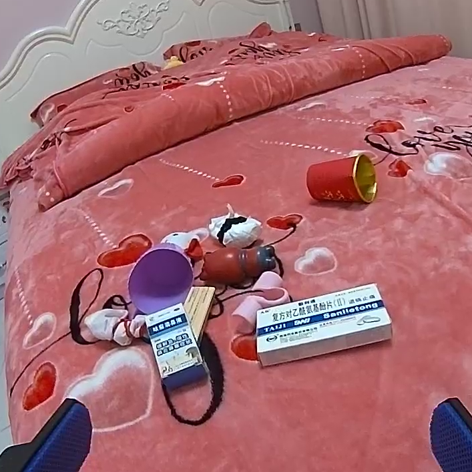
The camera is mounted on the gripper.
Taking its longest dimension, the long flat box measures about 11 cm.
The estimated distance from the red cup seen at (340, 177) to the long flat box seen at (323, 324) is 25 cm.
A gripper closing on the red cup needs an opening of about 6 cm.
